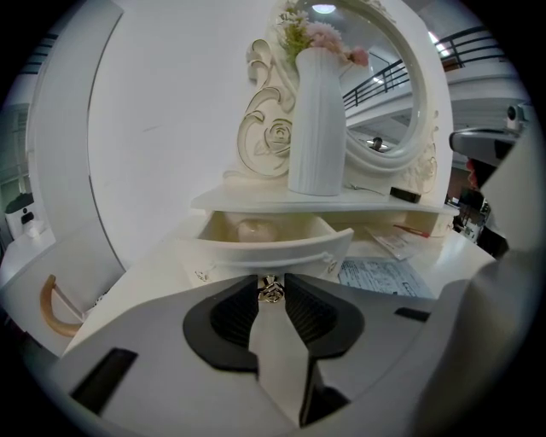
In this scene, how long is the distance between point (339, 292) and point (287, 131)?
24.4 cm

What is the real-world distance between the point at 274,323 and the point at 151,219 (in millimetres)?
440

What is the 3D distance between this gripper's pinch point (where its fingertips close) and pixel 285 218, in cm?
7.4

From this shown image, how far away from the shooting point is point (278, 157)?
244 millimetres

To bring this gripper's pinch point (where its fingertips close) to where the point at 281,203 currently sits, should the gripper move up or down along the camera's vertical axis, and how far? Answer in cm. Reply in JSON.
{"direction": "up", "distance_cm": 6.7}

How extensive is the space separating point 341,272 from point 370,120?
1.156 ft

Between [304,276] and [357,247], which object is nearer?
[304,276]

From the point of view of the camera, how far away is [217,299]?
65 mm

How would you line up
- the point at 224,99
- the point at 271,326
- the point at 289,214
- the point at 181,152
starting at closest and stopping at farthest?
1. the point at 271,326
2. the point at 289,214
3. the point at 224,99
4. the point at 181,152

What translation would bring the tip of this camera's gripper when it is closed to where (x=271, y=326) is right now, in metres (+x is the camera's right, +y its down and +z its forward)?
(-0.008, 0.049, -0.014)

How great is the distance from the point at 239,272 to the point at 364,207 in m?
0.182

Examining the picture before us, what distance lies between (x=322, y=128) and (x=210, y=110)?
0.226m

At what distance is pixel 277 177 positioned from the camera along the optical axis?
26.1 cm

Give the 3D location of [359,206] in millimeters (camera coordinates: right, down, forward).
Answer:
(124, -12, 160)

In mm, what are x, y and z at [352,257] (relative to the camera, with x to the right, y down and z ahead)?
(130, 68, 179)

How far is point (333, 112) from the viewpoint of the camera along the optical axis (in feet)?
0.451

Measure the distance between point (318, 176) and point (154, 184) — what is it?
0.396m

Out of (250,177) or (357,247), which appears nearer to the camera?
(357,247)

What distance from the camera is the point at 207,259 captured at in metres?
0.102

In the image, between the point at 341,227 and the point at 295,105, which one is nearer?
the point at 295,105

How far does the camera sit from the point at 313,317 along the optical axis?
67mm

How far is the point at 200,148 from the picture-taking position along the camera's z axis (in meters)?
0.237

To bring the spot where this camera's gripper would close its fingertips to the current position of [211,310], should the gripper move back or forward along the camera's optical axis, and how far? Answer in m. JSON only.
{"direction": "back", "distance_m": 0.056}

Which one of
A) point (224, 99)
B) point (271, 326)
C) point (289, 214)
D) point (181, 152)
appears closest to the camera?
point (271, 326)

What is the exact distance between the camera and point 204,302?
0.200ft

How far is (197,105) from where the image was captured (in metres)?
0.201

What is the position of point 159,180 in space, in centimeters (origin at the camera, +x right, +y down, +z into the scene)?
(-29.4, -9.0, 26.8)
